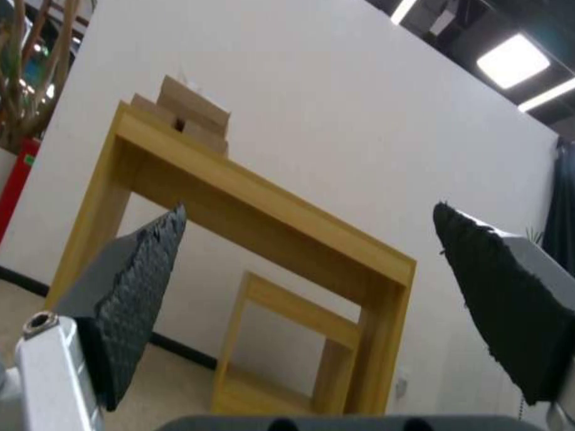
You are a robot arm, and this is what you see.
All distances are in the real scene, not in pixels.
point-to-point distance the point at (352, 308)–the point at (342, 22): 148 cm
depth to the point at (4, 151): 181 cm
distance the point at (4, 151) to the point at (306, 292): 194 cm
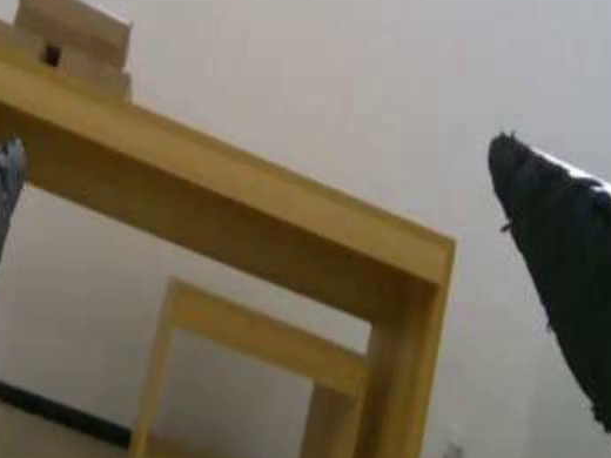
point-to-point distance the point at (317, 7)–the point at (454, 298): 100 cm
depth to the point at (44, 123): 159 cm
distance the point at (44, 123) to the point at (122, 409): 81 cm
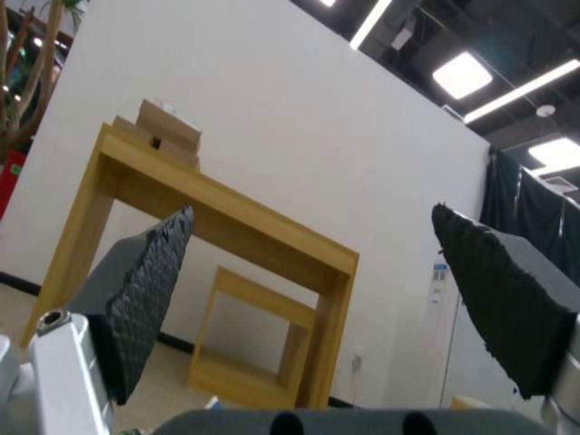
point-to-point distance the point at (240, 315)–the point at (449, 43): 449 cm
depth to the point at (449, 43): 450 cm
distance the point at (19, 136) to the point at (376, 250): 273 cm
